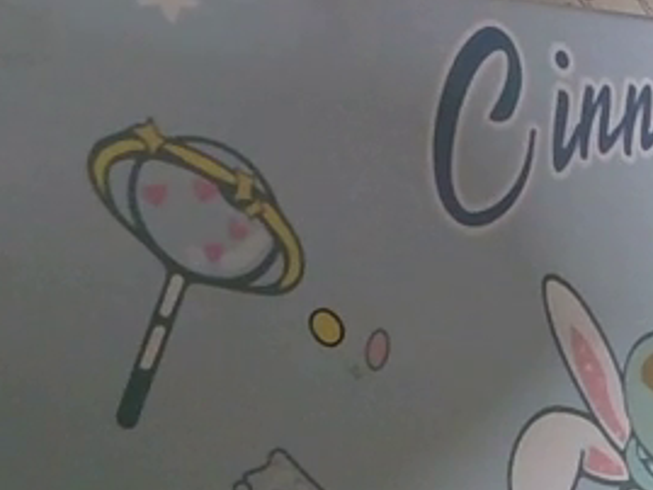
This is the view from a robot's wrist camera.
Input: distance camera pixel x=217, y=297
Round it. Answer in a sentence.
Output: The depth is 9 cm.
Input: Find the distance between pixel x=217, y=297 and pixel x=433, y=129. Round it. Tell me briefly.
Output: About 3 cm.
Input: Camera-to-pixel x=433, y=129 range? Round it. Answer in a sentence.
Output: The depth is 10 cm.
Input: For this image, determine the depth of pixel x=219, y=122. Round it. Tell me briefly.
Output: About 9 cm from the camera.
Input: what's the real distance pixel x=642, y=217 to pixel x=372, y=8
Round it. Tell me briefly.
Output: Somewhere around 4 cm.
